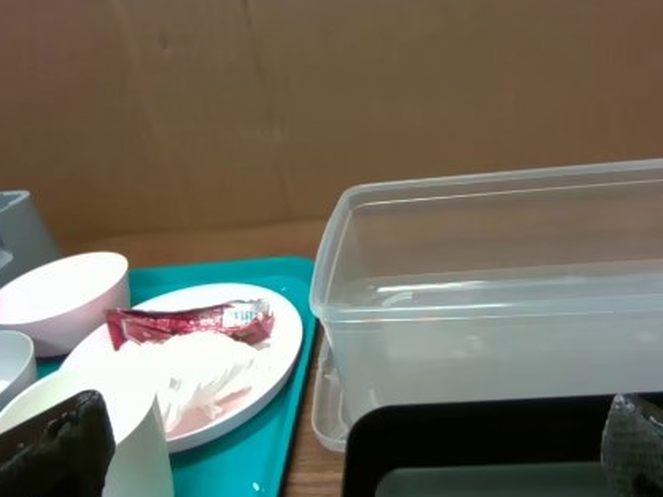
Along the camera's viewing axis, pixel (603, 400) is 26.1 centimeters out.
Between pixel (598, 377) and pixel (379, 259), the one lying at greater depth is pixel (379, 259).
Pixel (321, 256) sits 32.5 centimeters from the camera.
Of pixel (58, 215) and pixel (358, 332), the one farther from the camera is pixel (58, 215).
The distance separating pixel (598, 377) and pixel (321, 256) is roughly 18.0 centimeters.
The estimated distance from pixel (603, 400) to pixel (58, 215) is 68.4 centimeters.
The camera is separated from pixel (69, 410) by 8.7 centimeters.
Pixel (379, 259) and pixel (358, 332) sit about 16.2 centimeters from each other.
